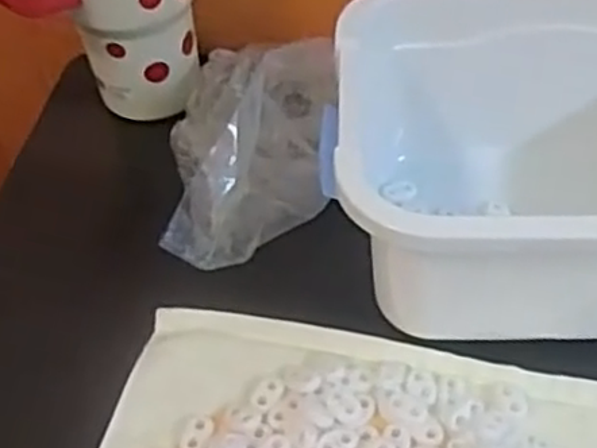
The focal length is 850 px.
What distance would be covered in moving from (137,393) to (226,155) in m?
0.136

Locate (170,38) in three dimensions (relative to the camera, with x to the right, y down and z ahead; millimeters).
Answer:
(-82, -121, 570)

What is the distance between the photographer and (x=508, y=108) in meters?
0.536

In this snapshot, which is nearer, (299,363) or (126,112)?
(299,363)

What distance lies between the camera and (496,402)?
1.423 feet

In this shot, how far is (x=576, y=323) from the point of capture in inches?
18.21

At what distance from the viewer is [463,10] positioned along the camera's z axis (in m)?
0.491

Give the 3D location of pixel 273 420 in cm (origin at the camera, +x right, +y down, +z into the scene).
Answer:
(-1.3, 10.2, 43.8)

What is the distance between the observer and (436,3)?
1.597ft

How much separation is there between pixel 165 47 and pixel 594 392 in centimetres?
34.7

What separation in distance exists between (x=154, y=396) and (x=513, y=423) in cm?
19.1

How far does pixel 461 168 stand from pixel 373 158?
6.1 cm

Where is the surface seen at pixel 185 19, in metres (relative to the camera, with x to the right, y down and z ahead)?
(-0.073, -0.134, 0.573)

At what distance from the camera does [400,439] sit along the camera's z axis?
1.395ft

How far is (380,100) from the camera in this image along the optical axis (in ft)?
1.733

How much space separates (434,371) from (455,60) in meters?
0.192

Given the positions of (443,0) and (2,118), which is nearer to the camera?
(443,0)

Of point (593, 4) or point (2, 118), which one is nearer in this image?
point (593, 4)

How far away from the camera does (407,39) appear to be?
49.8 centimetres

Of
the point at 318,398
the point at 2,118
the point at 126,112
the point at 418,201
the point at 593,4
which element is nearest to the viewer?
the point at 318,398

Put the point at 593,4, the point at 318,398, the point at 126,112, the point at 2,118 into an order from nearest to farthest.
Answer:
the point at 318,398
the point at 593,4
the point at 126,112
the point at 2,118

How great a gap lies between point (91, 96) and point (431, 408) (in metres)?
0.347

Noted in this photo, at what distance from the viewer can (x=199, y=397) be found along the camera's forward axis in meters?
0.462
